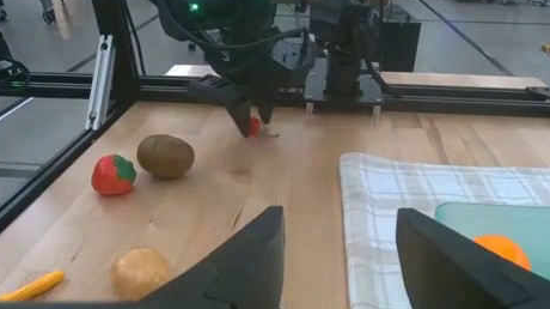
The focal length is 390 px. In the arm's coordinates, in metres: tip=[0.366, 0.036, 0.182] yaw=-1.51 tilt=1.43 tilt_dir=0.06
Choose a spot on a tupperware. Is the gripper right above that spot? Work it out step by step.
Tupperware: pixel (542, 237)
Going straight down, the gripper lands: below the image
Error right in the image ≈ 0.197 m
Error up in the image ≈ 0.170 m
Image right, in the arm's axes = (cos(yaw), sin(yaw)) = (cos(-1.51), sin(-1.51)) = (0.061, -0.998)
Image up, in the arm's axes = (-sin(yaw), cos(yaw)) = (0.998, 0.061)
Move = error right × image right + error up × image up = 0.197 × (0.061, -0.998) + 0.170 × (0.998, 0.061) = (0.182, -0.186) m
Goal = tip + move = (0.366, 0.036) + (0.182, -0.186) = (0.548, -0.150) m
Length of the move = √(0.182² + (-0.186)²) = 0.260 m
Lined up (within 0.02 m)? 0.260 ≥ 0.02, so no
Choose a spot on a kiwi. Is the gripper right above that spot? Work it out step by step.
Kiwi: pixel (165, 156)
Going straight down, the gripper lands: below the image
Error right in the image ≈ -0.162 m
Error up in the image ≈ 0.304 m
Image right, in the arm's axes = (cos(yaw), sin(yaw)) = (cos(-1.51), sin(-1.51)) = (0.061, -0.998)
Image up, in the arm's axes = (-sin(yaw), cos(yaw)) = (0.998, 0.061)
Move = error right × image right + error up × image up = -0.162 × (0.061, -0.998) + 0.304 × (0.998, 0.061) = (0.294, 0.180) m
Goal = tip + move = (0.366, 0.036) + (0.294, 0.180) = (0.660, 0.216) m
Length of the move = √(0.294² + 0.180²) = 0.345 m
Lined up (within 0.02 m)? 0.345 ≥ 0.02, so no
